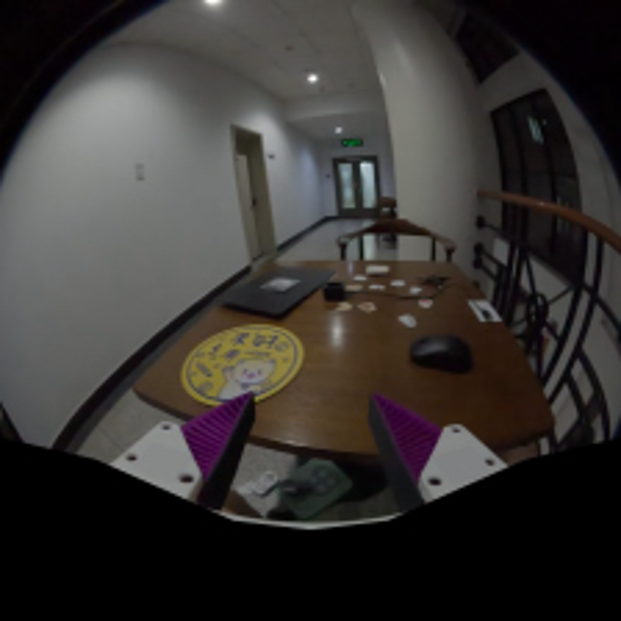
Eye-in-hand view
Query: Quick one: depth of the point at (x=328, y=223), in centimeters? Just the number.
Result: 674.9
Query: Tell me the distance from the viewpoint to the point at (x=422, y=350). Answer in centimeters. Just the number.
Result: 34.3
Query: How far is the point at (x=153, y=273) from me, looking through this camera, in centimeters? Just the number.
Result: 172.0
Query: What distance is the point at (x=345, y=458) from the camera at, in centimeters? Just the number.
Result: 24.4
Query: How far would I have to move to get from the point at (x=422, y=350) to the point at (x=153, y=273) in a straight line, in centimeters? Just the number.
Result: 206.8
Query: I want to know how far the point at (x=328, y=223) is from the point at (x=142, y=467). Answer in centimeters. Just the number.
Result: 719.2
